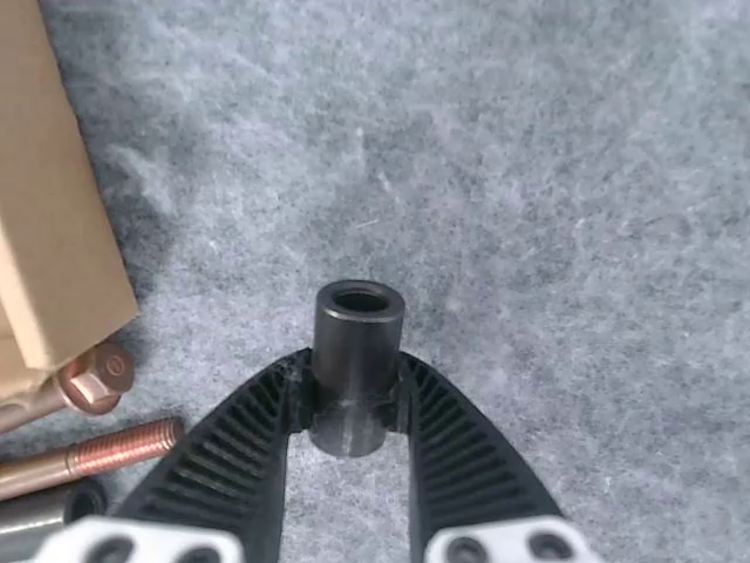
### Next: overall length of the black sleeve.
I'd say 39 mm.

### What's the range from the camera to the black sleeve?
Its depth is about 106 mm.

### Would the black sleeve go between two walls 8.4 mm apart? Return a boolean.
False

